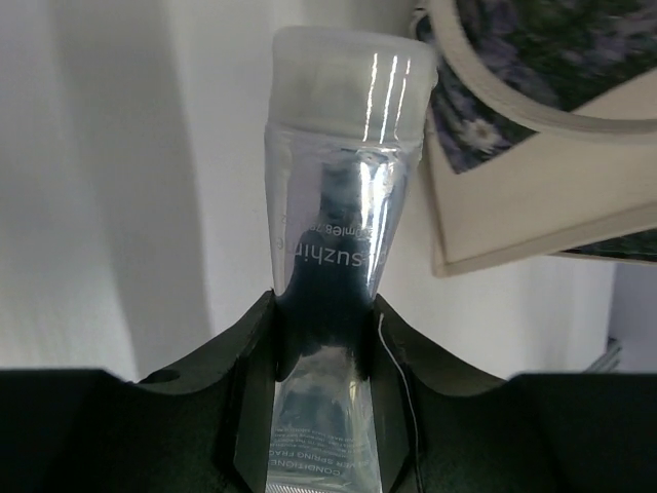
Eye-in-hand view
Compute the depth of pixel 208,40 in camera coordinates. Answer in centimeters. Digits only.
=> 21.6
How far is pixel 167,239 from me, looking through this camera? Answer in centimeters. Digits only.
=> 21.8
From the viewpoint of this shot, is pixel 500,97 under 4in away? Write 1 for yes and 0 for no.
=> 0
